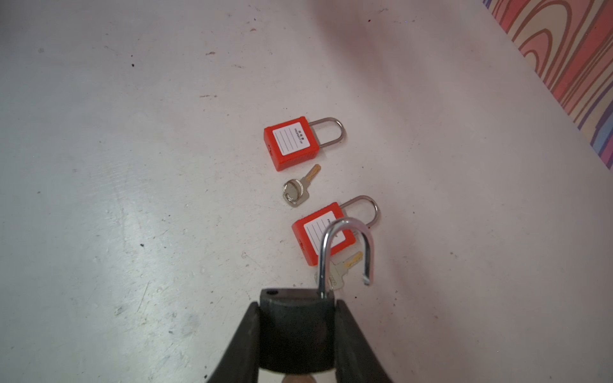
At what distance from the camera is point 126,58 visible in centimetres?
23.3

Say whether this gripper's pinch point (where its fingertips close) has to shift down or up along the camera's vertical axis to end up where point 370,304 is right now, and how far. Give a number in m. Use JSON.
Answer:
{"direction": "down", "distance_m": 0.047}

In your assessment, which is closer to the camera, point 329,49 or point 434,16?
point 329,49

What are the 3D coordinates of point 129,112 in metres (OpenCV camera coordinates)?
(-0.165, -0.074, 0.216)

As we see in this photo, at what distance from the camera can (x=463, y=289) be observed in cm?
21.6

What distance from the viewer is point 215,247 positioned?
0.629 ft

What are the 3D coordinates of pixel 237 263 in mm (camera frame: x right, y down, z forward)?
(-50, 60, 191)

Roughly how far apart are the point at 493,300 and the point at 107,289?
0.356 meters

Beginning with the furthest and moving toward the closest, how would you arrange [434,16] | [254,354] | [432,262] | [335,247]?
[434,16]
[432,262]
[335,247]
[254,354]

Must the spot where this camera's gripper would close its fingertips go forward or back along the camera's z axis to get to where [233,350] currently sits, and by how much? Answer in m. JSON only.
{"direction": "back", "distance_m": 0.027}

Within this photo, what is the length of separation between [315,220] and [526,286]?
0.792 ft

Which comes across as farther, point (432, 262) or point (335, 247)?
point (432, 262)

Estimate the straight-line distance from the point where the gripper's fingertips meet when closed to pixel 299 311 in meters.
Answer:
0.012

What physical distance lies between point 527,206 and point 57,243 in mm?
483

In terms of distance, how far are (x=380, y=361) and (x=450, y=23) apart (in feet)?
1.482

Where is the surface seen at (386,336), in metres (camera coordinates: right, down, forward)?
(0.083, 0.122, 0.192)

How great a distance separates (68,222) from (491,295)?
0.400 m

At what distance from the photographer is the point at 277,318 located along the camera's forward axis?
0.277ft

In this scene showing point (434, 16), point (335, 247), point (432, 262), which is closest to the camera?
point (335, 247)

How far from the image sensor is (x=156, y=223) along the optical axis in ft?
0.623

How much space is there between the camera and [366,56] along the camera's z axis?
289 mm

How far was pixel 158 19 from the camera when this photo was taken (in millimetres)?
254

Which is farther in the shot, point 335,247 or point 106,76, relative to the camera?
point 106,76

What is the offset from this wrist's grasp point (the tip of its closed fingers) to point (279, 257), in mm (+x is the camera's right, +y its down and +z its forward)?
(-13, 7, 103)

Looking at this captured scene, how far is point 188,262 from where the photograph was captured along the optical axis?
0.608ft

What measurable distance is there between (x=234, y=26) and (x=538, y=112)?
441 millimetres

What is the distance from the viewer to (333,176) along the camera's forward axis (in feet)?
0.753
